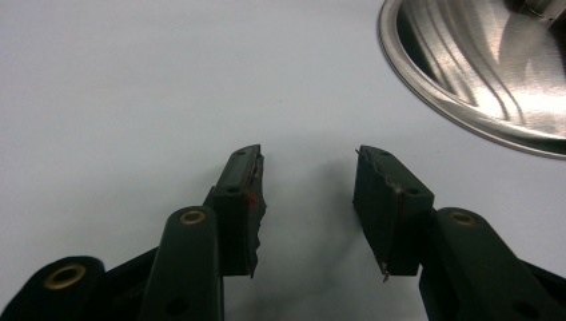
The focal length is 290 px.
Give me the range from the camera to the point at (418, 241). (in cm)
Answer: 6.8 centimeters.
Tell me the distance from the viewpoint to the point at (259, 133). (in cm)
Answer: 12.7 centimeters.
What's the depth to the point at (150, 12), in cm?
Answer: 17.2 centimeters.
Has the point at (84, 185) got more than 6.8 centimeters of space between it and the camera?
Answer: Yes.
